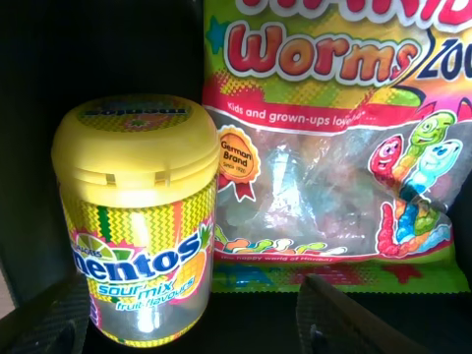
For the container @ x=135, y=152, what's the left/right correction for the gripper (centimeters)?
1.4cm to the left.
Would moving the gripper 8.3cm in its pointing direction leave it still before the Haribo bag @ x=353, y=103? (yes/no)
No.
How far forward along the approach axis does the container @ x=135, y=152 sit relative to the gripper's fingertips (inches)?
0.4in.
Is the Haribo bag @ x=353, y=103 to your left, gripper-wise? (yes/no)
No.
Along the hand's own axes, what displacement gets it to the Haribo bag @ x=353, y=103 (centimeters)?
5.7cm to the right, 4.7cm up, 3.9cm forward.
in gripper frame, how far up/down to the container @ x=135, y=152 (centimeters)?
4.0cm up.
